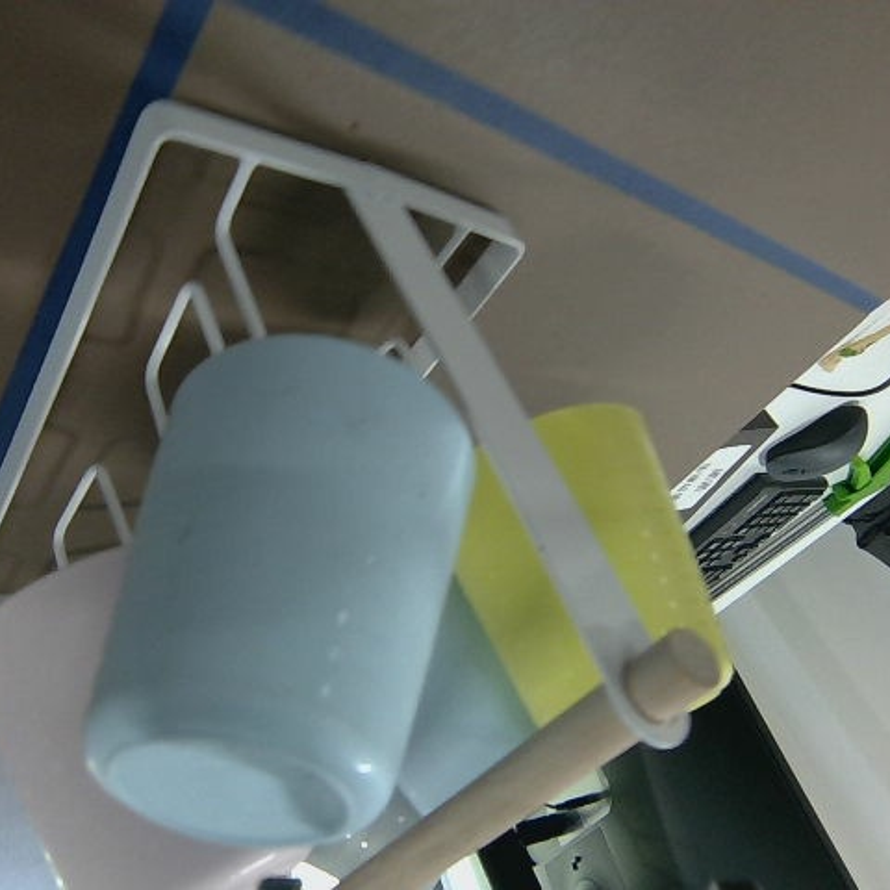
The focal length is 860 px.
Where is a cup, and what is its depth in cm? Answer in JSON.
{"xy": [305, 505], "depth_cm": 16.1}
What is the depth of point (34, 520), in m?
0.320
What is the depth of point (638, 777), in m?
0.696
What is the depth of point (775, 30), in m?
0.279
